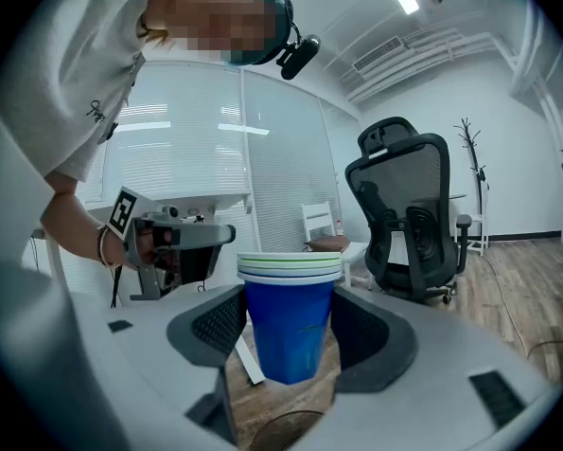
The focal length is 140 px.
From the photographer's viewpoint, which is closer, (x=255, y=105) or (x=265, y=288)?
(x=265, y=288)

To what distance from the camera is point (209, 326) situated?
6.9 cm

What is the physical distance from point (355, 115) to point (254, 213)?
2689mm

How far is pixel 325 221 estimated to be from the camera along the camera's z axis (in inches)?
54.79

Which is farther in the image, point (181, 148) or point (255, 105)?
point (255, 105)

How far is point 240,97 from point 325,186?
4.196ft

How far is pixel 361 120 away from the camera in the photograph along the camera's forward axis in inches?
84.35

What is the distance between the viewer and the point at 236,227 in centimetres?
106.7

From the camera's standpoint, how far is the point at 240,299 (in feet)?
0.341

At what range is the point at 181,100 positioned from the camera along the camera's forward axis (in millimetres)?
784

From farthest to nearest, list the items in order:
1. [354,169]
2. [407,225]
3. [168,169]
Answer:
[168,169] → [354,169] → [407,225]

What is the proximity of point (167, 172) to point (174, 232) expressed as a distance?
0.994m

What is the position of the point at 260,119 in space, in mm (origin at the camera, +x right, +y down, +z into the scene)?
(-205, -979, 1134)

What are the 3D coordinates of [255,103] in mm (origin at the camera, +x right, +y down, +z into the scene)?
(-269, -1161, 1099)

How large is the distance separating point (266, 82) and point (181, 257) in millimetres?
1873

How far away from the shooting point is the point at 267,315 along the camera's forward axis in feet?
0.303

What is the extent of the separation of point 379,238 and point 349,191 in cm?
124.2

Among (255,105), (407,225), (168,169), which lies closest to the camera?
(407,225)

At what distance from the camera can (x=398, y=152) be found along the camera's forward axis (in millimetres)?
428

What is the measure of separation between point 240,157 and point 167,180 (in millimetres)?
578

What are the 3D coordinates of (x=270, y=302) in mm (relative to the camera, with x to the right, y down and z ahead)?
(-8, 51, 90)

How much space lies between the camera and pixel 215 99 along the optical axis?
0.925 m

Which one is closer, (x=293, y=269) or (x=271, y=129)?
(x=293, y=269)
